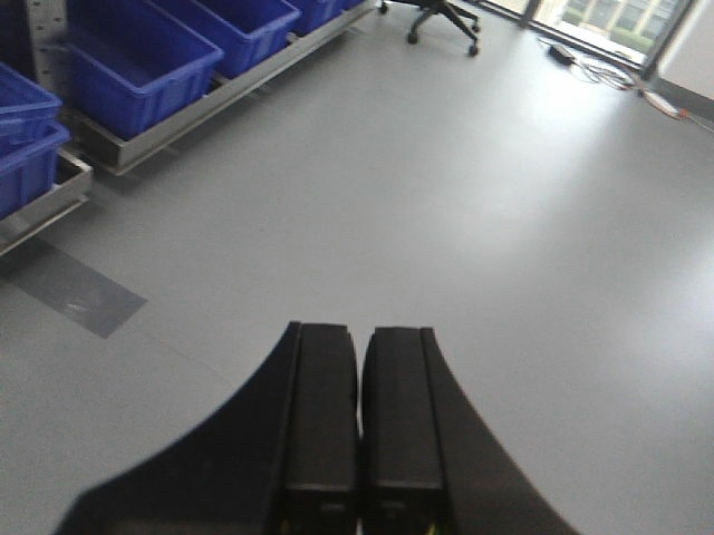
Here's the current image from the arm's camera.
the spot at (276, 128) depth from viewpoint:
6 ft
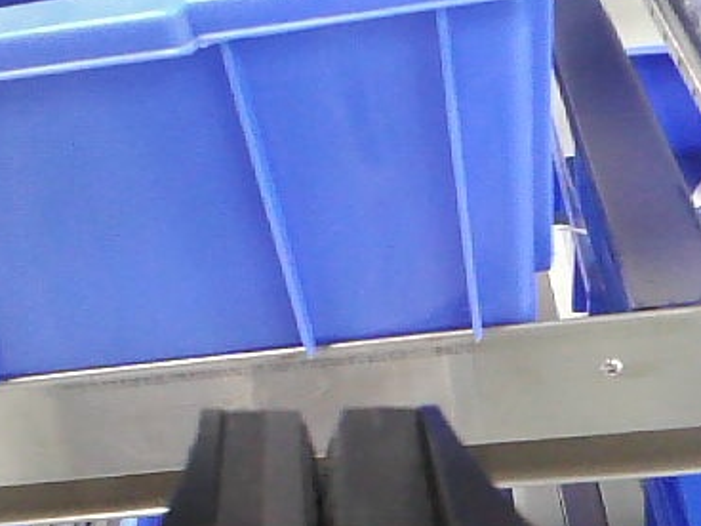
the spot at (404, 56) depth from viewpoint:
1 ft
